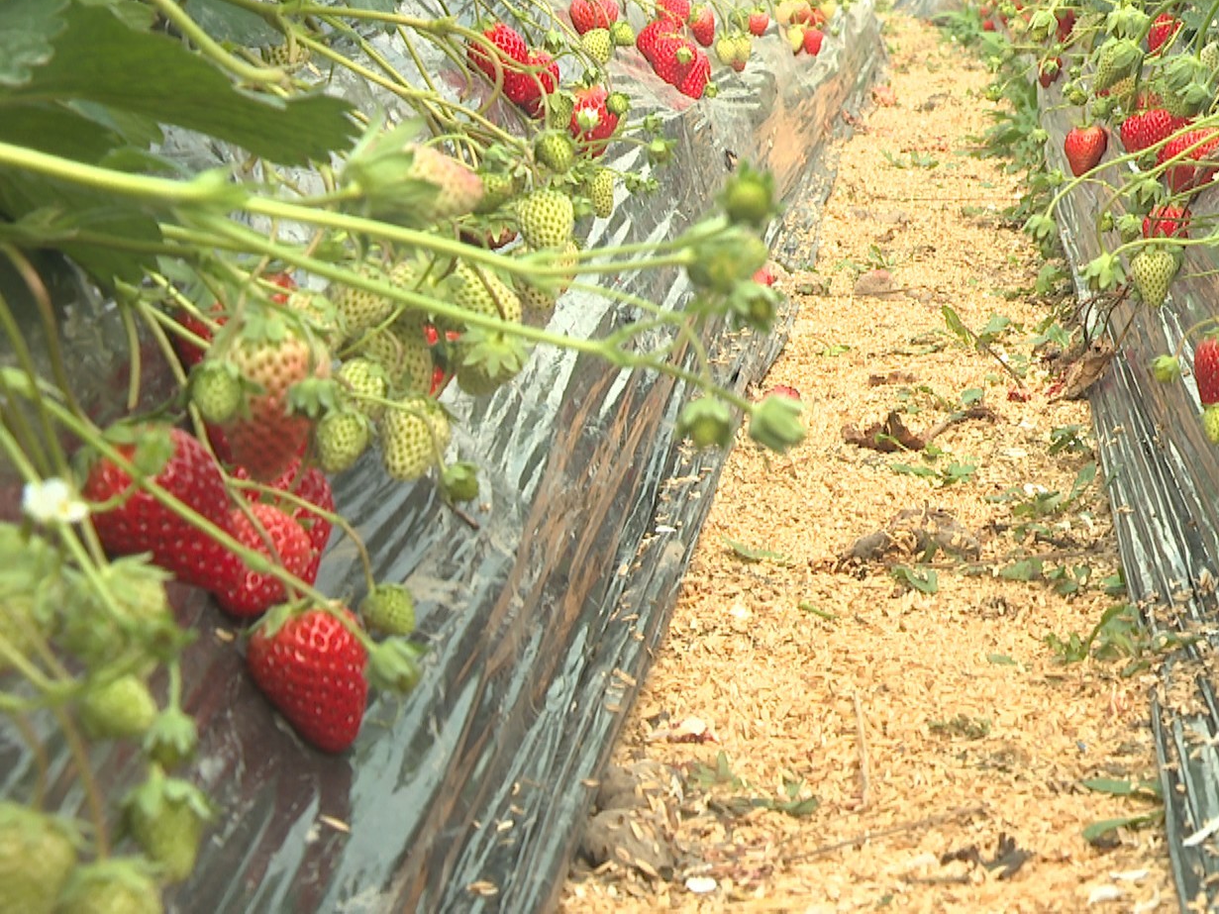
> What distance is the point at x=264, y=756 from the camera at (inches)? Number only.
25.0
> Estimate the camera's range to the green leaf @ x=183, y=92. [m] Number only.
0.569
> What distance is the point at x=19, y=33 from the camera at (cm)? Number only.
53.5
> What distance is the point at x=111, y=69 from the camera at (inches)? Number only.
22.0
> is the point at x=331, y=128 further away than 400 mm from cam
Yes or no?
Yes
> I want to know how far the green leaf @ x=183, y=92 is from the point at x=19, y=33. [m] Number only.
0.044
